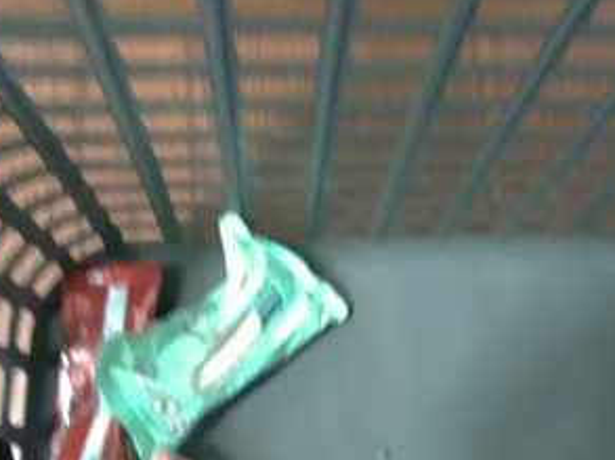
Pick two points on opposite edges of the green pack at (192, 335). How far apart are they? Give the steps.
True size ~ 11.5 cm
Edges: (103, 402), (296, 258)
Size in the image = sqrt((296 - 103)**2 + (402 - 258)**2) = 241 px
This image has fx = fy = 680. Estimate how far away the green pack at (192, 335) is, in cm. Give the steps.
Distance = focal length * true size / size in the image = 680 * 11.5 / 241 = 32.4 cm
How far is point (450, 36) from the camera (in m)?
0.21
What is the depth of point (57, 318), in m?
0.35
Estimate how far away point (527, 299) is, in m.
0.39
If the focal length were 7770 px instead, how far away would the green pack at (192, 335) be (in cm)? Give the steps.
Distance = focal length * true size / size in the image = 7770 * 11.5 / 241 = 370.8 cm
